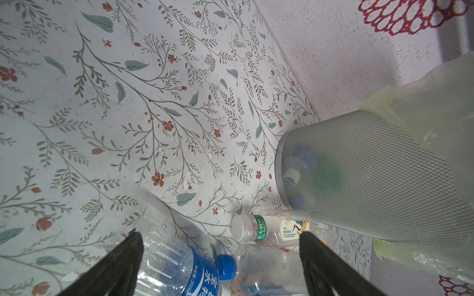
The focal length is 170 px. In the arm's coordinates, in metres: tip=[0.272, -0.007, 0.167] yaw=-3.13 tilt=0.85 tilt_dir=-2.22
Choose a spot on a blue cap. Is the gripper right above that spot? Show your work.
Blue cap: pixel (224, 261)
Spot straight below the gripper: (152, 205)
Error right in the image ≈ 0.098 m
Error up in the image ≈ -0.079 m
Image right, in the arm's axes = (cos(yaw), sin(yaw)) = (cos(-3.13), sin(-3.13)) = (-1.000, -0.012)
Image up, in the arm's axes = (-sin(yaw), cos(yaw)) = (0.012, -1.000)
Move = error right * image right + error up * image up = 0.098 * (-1.000, -0.012) + (-0.079) * (0.012, -1.000) = (-0.099, 0.078) m
Target = tip + move = (0.272, -0.007) + (-0.099, 0.078) = (0.173, 0.071) m
Length of the move = sqrt((-0.099)^2 + 0.078^2) = 0.126 m
Lined up (within 0.02 m)? 0.126 >= 0.02, so no
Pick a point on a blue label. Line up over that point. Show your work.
Blue label: pixel (203, 285)
Spot straight below the gripper: (152, 205)
Error right in the image ≈ 0.045 m
Error up in the image ≈ -0.079 m
Image right, in the arm's axes = (cos(yaw), sin(yaw)) = (cos(-3.13), sin(-3.13)) = (-1.000, -0.012)
Image up, in the arm's axes = (-sin(yaw), cos(yaw)) = (0.012, -1.000)
Move = error right * image right + error up * image up = 0.045 * (-1.000, -0.012) + (-0.079) * (0.012, -1.000) = (-0.046, 0.078) m
Target = tip + move = (0.272, -0.007) + (-0.046, 0.078) = (0.226, 0.071) m
Length of the move = sqrt((-0.046)^2 + 0.078^2) = 0.091 m
Lined up already (within 0.02 m)? 0.091 >= 0.02, so no
